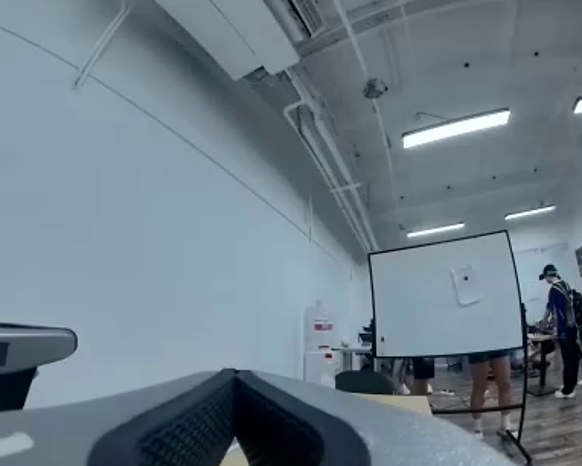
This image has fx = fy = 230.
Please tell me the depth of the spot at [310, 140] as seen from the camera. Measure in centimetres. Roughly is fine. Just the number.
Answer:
210
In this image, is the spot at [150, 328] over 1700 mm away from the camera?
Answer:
Nope
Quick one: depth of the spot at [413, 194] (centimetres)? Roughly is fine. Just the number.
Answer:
455
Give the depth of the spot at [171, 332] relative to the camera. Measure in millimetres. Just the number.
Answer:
860
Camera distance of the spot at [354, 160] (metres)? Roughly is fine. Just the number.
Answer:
3.66
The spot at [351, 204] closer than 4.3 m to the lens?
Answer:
Yep
